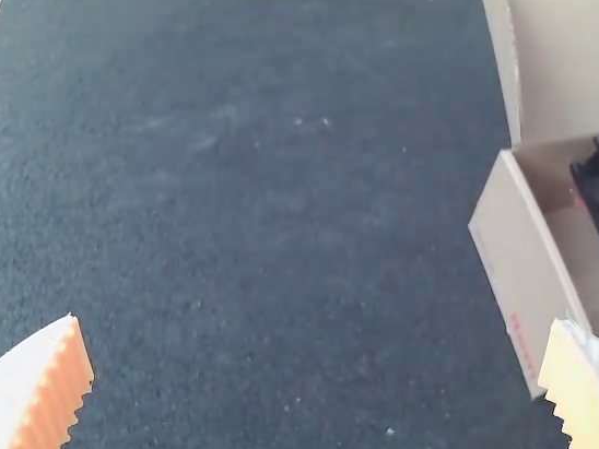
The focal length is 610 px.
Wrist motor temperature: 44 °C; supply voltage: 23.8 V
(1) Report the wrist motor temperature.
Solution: 44 °C
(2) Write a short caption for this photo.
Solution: Gripper over a dark surface beside a cardboard box
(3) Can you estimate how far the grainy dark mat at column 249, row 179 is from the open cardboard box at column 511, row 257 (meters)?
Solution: 0.183 metres
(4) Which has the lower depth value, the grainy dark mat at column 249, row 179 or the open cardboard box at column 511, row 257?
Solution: the open cardboard box
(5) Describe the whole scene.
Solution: A dark, speckled surface fills most of the view. On the right is an open cardboard box with a black object partly visible inside. Two pale, ridged gripper fingers show at the lower left and lower right edges.
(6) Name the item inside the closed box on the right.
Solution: The box is open; a black item is partly visible inside.
